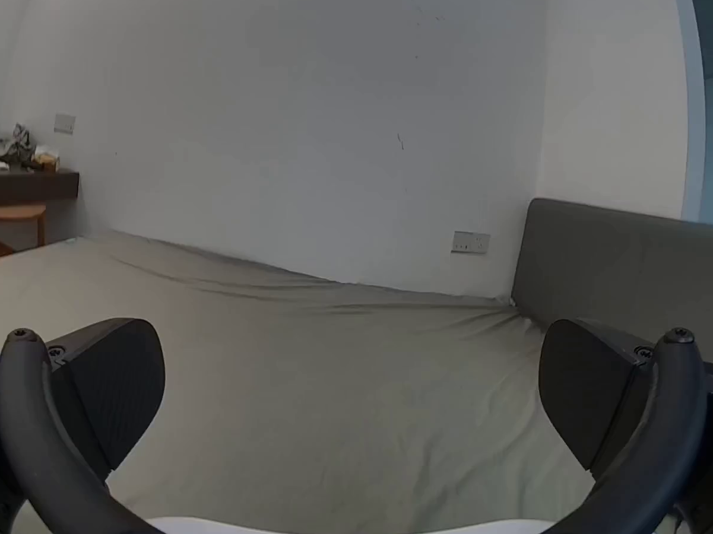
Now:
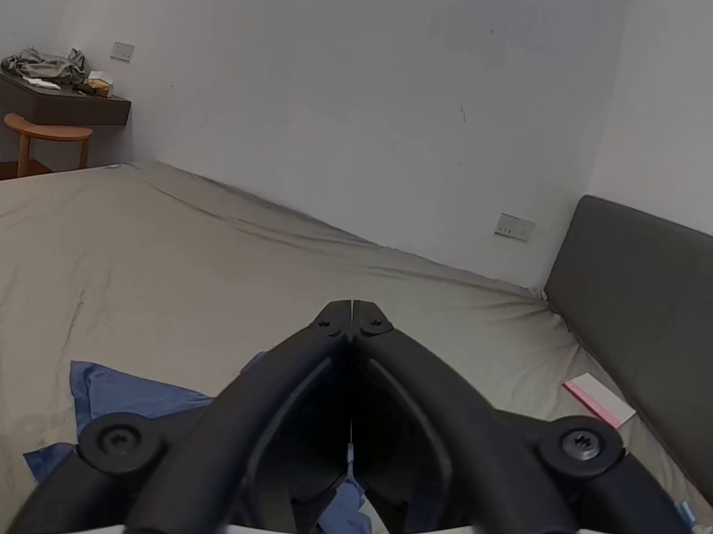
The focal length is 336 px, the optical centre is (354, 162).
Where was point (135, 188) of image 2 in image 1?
[93, 261]
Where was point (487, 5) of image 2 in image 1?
[410, 32]
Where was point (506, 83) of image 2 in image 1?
[438, 105]
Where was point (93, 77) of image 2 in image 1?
[39, 152]
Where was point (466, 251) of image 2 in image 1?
[427, 273]
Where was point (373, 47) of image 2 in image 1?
[304, 91]
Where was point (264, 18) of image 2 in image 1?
[196, 76]
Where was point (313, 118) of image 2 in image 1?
[256, 169]
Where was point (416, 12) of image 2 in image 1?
[342, 50]
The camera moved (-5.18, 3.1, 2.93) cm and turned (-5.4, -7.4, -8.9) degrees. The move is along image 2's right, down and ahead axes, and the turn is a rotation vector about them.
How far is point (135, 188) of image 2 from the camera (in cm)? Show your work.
Match in image 1: (93, 261)
Lens distortion: too large to triangulate
Depth by eye ≈ 111.7 cm
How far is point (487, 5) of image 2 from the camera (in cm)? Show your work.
Match in image 1: (410, 32)
Lens distortion: too large to triangulate
Depth by eye ≈ 131.7 cm
